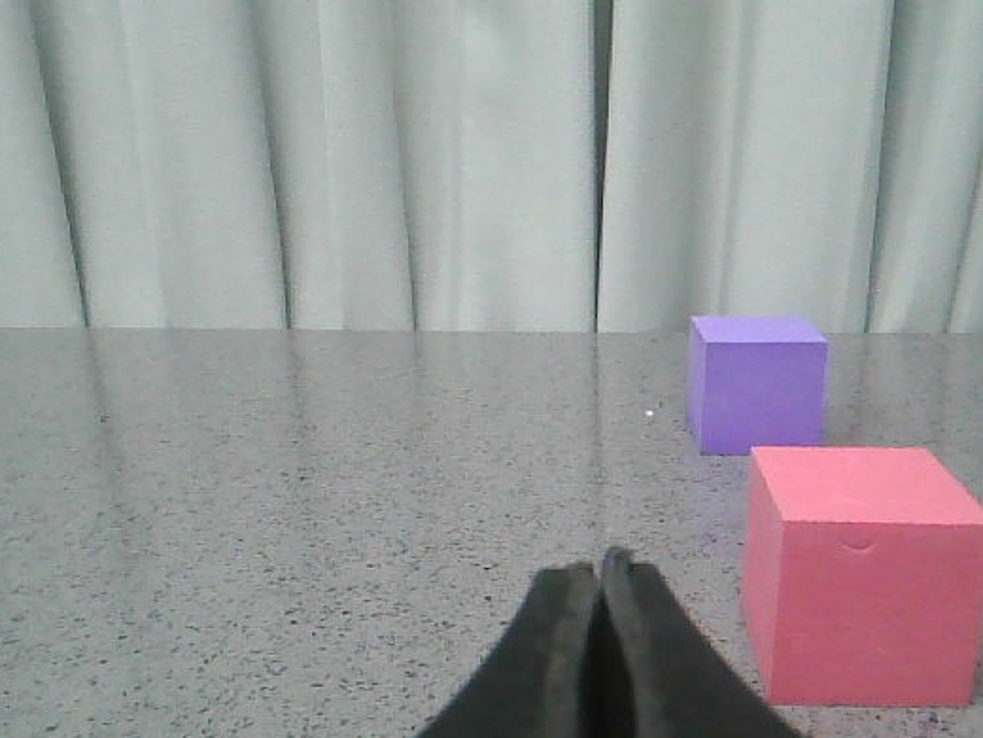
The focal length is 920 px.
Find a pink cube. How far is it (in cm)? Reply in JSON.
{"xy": [868, 544], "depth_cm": 25.9}
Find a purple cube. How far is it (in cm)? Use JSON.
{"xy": [755, 388], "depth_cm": 46.0}
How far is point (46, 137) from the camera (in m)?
0.67
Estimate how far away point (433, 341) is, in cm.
69.3
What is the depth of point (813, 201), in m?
0.69
